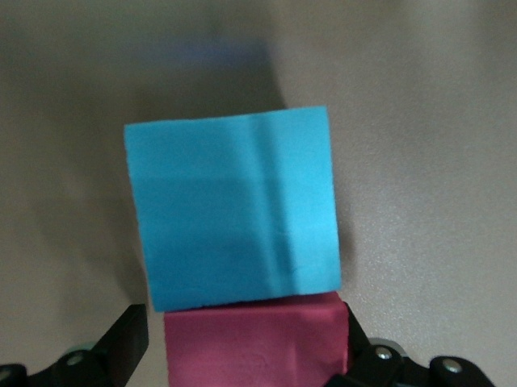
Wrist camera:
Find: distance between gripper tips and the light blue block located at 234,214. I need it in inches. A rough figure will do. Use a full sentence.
The straight-line distance between the gripper tips and the light blue block located at 234,214 is 3 in.

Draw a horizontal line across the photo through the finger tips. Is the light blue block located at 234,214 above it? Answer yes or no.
Yes.

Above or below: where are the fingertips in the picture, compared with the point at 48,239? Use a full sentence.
In the picture, the fingertips are below the point at 48,239.

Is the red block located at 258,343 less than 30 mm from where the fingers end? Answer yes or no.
No

